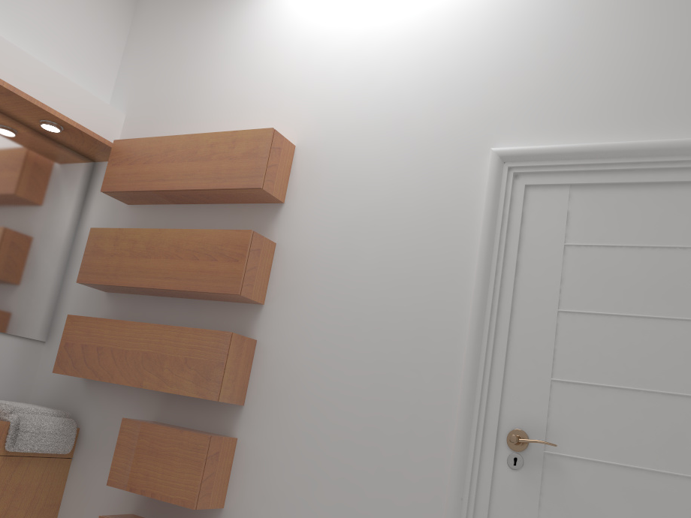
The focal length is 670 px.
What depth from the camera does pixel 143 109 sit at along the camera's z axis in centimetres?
319

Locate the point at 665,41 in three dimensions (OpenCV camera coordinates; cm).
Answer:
(101, -68, 210)

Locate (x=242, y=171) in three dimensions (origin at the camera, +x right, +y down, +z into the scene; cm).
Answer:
(-39, -33, 255)

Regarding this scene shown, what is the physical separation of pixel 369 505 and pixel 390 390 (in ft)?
1.21

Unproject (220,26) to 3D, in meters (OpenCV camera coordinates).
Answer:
(-0.58, -1.07, 3.10)

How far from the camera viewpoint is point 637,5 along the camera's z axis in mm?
2178

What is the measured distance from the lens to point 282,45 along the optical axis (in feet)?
9.44

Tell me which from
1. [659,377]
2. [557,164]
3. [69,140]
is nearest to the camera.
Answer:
[659,377]

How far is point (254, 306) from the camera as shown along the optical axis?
8.35 feet

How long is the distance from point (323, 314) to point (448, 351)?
1.62 ft

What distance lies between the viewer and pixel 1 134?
282 centimetres

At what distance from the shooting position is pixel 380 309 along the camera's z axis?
7.52ft

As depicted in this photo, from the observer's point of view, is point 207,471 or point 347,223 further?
point 347,223

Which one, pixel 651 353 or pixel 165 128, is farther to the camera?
pixel 165 128

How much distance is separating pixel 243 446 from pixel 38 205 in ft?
4.85

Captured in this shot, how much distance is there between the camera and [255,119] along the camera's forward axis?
2.82 m

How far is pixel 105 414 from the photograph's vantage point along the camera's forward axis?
2742 mm

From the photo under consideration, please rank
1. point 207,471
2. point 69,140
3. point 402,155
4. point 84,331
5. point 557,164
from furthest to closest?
point 69,140 → point 84,331 → point 402,155 → point 207,471 → point 557,164

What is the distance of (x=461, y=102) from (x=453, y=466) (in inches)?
49.2

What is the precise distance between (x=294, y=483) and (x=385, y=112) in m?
1.38

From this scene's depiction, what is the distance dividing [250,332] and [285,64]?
115 centimetres

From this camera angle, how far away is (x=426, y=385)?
214 cm
